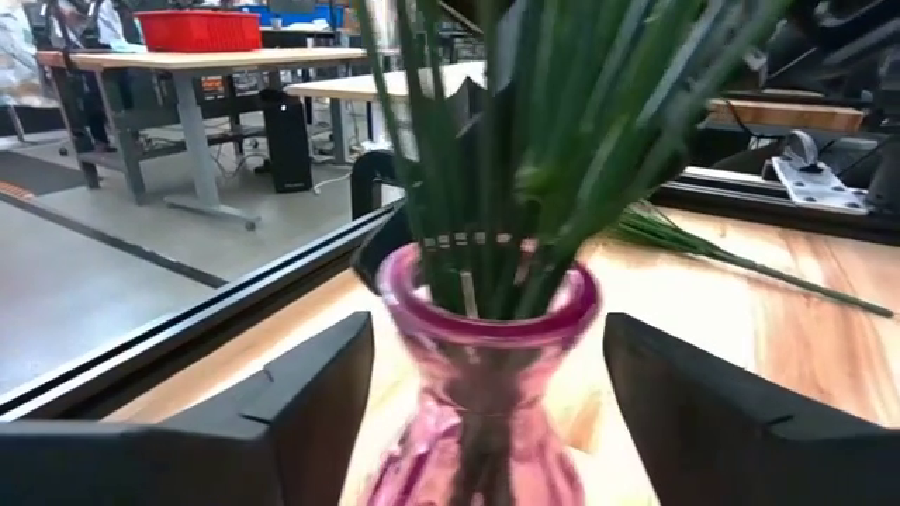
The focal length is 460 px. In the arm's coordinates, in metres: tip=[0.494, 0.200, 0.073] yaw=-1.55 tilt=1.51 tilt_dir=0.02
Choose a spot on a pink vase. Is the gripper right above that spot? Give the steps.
Pink vase: at (476, 456)
Going straight down, the gripper lands: below the picture
Error right in the picture ≈ -0.006 m
Error up in the picture ≈ -0.027 m, after correcting for the viewing angle (in raw pixels, the point is above the landing spot)
Picture right, in the arm's axes = (cos(yaw), sin(yaw)) = (cos(-1.55), sin(-1.55)) = (0.021, -1.000)
Picture up, in the arm's axes = (-sin(yaw), cos(yaw)) = (1.000, 0.021)
Move = error right × picture right + error up × picture up = -0.006 × (0.021, -1.000) + (-0.027) × (1.000, 0.021) = (-0.027, 0.005) m
Goal = tip + move = (0.494, 0.200) + (-0.027, 0.005) = (0.467, 0.205) m
Distance to move = √((-0.027)² + 0.005²) = 0.027 m
Lined up (within 0.02 m)? 0.027 ≥ 0.02, so no
